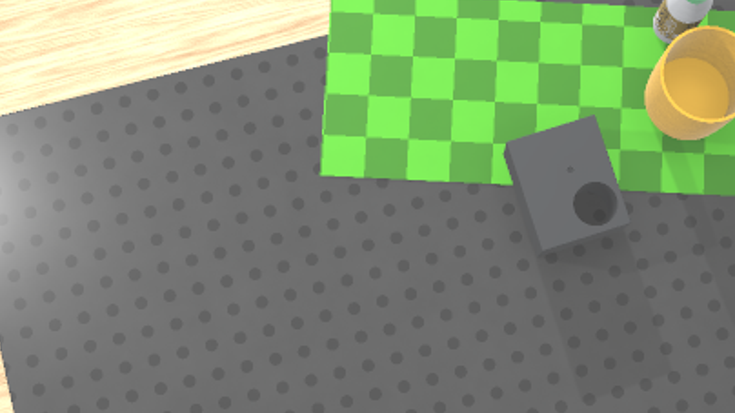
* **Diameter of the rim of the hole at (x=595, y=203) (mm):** 45
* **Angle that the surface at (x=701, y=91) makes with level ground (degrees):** 0
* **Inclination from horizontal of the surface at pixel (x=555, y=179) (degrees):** 0
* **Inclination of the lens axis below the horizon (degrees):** 81
